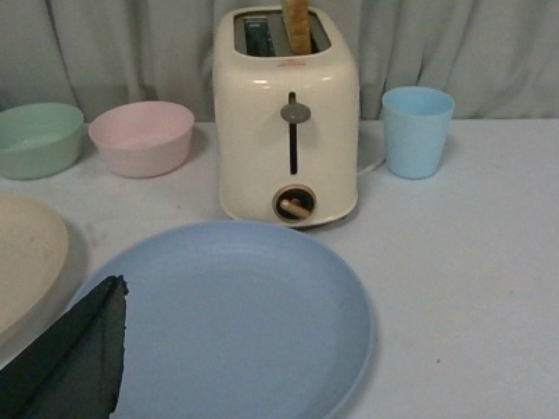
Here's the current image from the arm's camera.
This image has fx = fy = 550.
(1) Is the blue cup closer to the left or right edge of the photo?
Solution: right
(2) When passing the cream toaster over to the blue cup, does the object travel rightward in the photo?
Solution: yes
